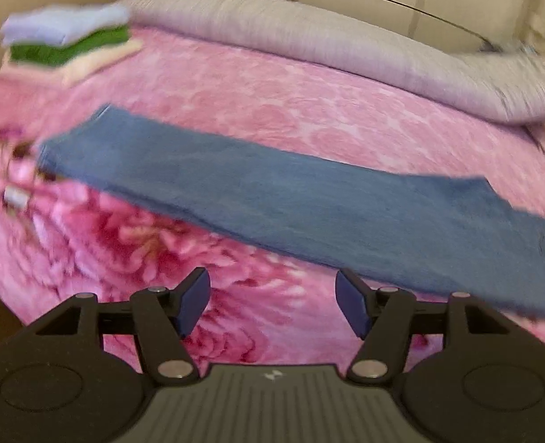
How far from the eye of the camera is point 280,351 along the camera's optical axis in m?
0.30

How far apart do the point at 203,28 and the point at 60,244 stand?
2.660ft

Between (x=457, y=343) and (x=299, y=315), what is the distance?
24.2 centimetres

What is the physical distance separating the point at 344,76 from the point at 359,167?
1.686ft

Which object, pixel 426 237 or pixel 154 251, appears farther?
pixel 426 237

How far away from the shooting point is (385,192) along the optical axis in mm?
434

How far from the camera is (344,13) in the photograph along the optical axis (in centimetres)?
184.7

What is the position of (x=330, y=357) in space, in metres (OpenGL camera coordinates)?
(0.055, -0.131, -0.302)

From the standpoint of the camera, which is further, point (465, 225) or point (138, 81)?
point (138, 81)

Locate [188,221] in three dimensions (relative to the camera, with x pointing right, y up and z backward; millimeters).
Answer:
(-85, -1, -334)

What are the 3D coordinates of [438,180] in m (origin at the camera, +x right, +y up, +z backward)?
(0.256, 0.060, -0.471)

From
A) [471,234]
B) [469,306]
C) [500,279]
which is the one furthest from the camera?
[471,234]

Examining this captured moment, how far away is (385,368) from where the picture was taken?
64 mm

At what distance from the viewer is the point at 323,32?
0.85 meters

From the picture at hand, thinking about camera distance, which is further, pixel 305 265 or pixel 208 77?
pixel 208 77

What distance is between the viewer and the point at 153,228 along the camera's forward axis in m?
0.32

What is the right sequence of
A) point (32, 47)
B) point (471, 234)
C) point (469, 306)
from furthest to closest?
point (32, 47), point (471, 234), point (469, 306)

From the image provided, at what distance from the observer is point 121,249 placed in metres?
0.31

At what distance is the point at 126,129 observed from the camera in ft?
1.40

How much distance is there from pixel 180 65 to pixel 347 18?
0.78 m

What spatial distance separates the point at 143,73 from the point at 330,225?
1.758 feet

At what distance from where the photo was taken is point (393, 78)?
0.86 meters

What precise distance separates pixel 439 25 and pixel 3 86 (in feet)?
7.68
